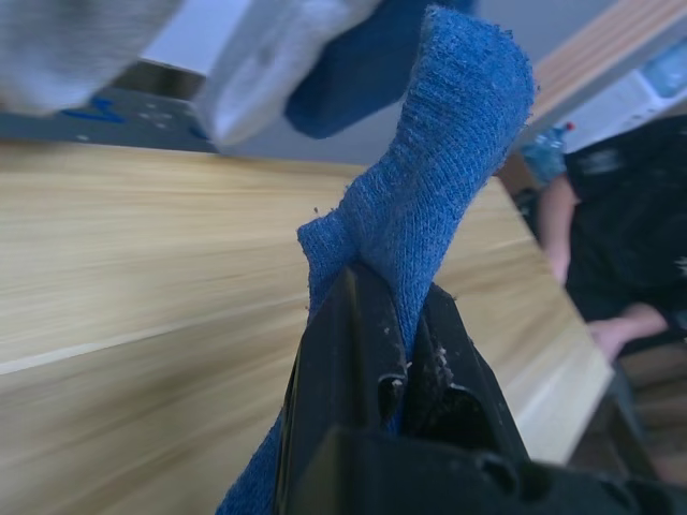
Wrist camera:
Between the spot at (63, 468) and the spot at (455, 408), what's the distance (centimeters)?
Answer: 18.8
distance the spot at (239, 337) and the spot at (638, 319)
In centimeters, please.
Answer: 89.6
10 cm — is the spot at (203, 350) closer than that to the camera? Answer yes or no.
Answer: no
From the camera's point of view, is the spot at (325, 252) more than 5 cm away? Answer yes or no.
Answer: yes
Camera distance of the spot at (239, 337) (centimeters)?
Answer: 24.9
